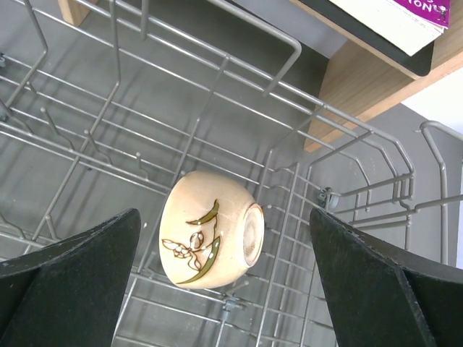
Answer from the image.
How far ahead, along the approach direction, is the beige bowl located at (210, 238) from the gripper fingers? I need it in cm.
2.9 centimeters.

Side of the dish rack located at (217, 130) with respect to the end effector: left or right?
Left.

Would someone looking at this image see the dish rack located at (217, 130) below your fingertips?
No.

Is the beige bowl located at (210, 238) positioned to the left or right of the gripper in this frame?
Left.

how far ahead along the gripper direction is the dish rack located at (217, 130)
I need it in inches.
9.3 inches.

